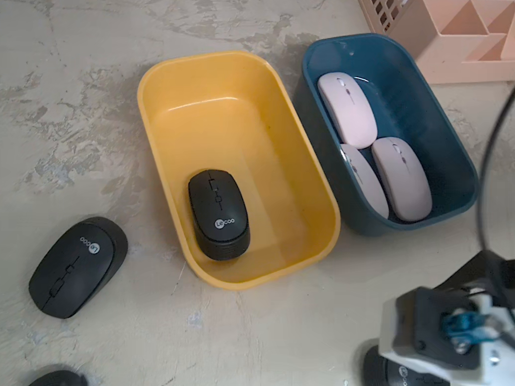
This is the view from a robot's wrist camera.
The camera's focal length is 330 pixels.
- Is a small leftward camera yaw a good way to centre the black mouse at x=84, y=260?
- Yes.
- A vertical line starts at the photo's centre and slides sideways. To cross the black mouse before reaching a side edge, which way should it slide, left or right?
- Left.
